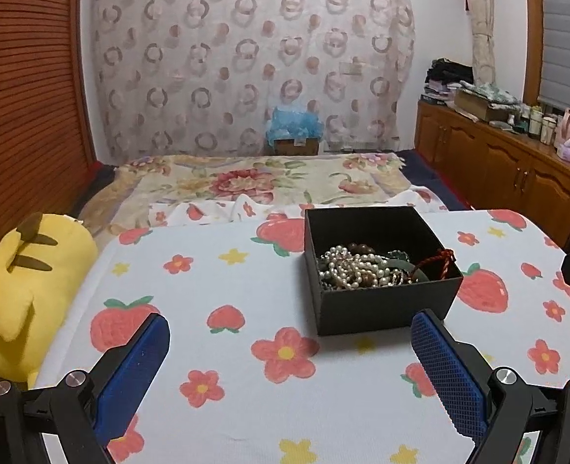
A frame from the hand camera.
depth to the strawberry-and-flower blanket at (242,425) (feet):
0.6
range the circle-patterned curtain at (251,52) to the strawberry-and-flower blanket at (242,425) (feet):
6.8
measured distance the surface at (299,404) to the surface at (424,164) (feet):
4.6
lens-to-circle-patterned curtain at (251,52) distance (feet):
5.8
sensor-to-surface at (252,243) distance (feet):
1.2
farther from lens, the surface at (191,299) or the surface at (424,164):
surface at (424,164)
the surface at (434,132) camera range (feet):
6.3
the surface at (299,404) depth (feet):
0.7
